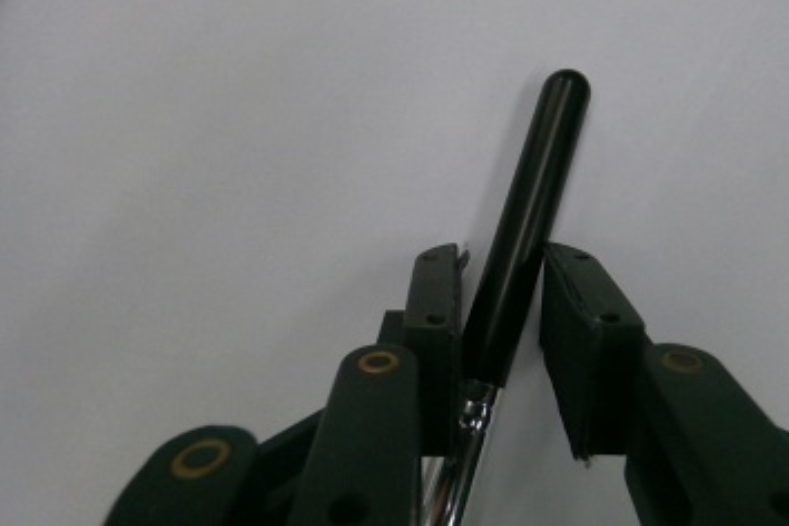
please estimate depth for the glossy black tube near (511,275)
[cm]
Approximately 9.4cm
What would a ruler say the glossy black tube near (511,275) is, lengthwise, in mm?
Approximately 64mm
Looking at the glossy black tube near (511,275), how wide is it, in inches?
Approximately 0.4in
